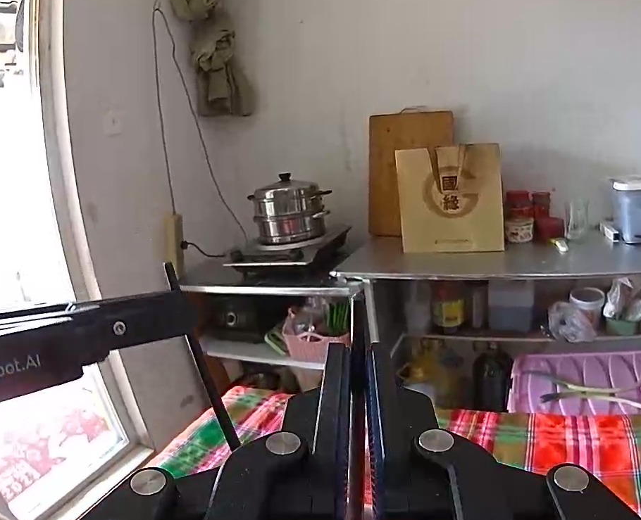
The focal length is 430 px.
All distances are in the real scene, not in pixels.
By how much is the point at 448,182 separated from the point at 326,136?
0.596m

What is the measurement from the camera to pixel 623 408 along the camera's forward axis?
3.009 ft

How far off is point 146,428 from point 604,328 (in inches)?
64.19

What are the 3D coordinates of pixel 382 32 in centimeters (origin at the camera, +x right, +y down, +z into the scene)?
(21.4, -82.9, 141.6)

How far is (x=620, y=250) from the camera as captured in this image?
1026 millimetres

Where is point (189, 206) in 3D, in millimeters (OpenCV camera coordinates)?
(-494, -197, 1567)

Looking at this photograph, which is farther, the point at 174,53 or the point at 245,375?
the point at 245,375

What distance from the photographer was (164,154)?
1453mm

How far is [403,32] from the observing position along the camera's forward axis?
1.384 meters

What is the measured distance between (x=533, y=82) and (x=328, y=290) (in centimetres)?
97.2

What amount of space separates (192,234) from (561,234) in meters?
1.304

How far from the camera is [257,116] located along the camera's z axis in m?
1.701

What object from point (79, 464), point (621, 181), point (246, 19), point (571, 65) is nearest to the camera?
point (621, 181)

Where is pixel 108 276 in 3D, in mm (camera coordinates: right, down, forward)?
(-685, 58, 1285)

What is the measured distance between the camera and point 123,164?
130.7 centimetres

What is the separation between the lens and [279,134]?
1.689 m

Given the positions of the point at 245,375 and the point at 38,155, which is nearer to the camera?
the point at 38,155

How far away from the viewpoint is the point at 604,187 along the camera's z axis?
4.031 feet

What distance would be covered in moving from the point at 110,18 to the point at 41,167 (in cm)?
54.3

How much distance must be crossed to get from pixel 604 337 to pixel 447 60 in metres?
1.089

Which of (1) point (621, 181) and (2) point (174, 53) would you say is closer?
(1) point (621, 181)

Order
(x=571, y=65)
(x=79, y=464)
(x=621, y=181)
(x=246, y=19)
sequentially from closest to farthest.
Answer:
(x=621, y=181)
(x=571, y=65)
(x=79, y=464)
(x=246, y=19)

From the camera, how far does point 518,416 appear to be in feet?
1.723
